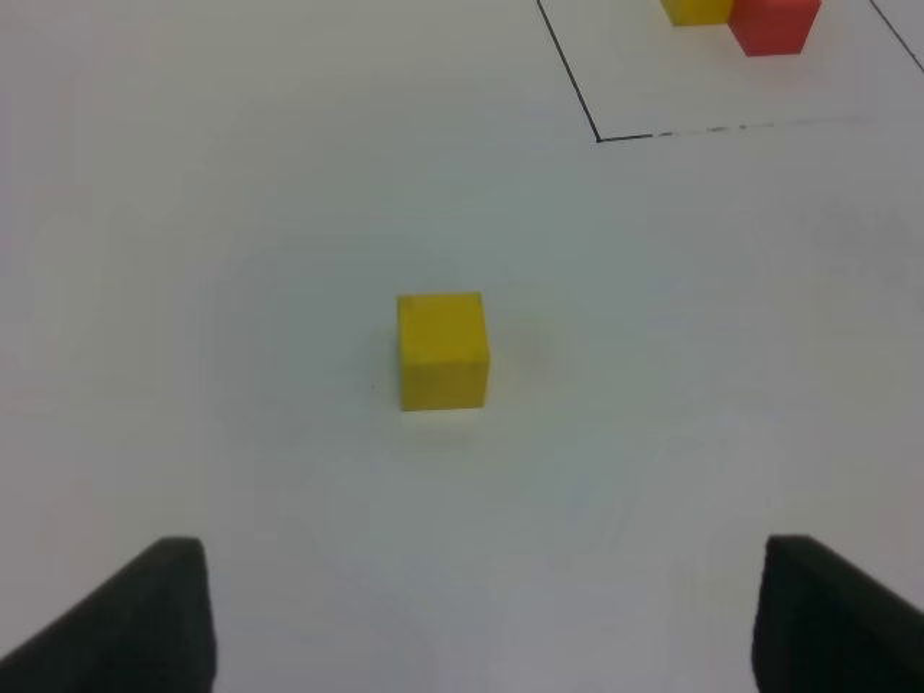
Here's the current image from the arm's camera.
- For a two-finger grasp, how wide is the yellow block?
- Just about 3.9 cm.
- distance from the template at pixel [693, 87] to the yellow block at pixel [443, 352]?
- Straight line: 30.4 cm.
